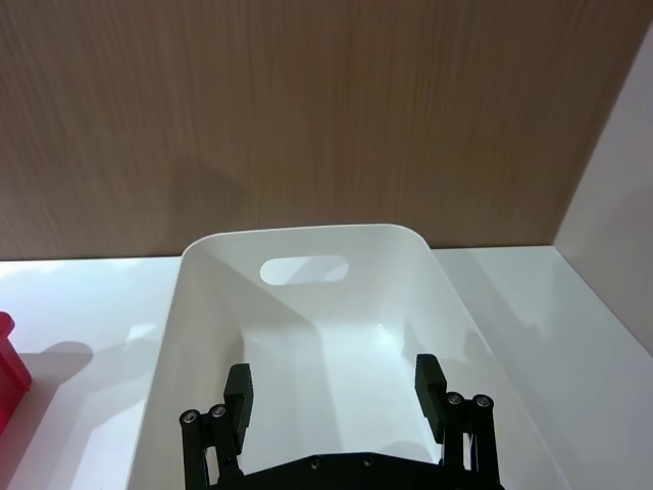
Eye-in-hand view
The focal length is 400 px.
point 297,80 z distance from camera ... 381mm
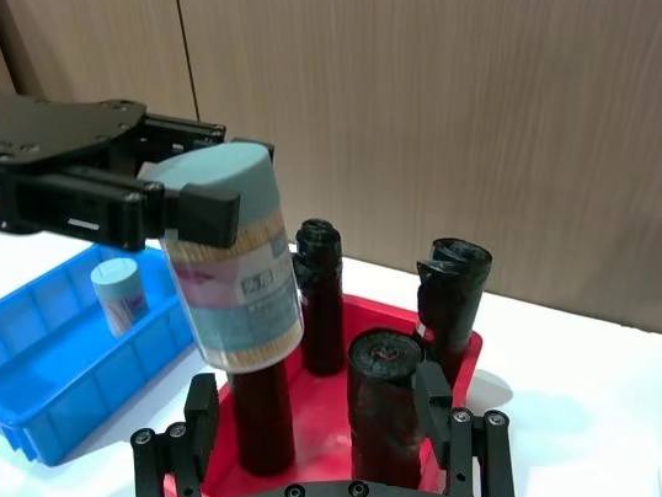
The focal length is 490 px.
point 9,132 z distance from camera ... 157mm
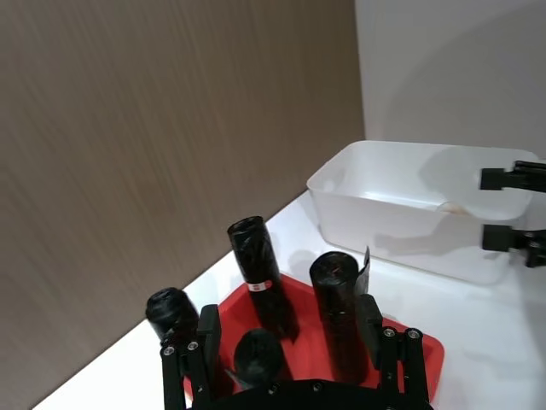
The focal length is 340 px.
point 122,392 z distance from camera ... 430mm
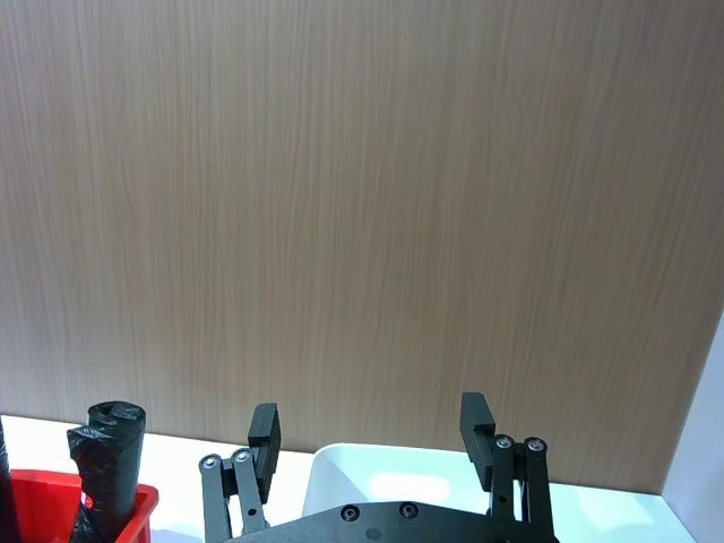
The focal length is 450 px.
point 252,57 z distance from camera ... 453mm
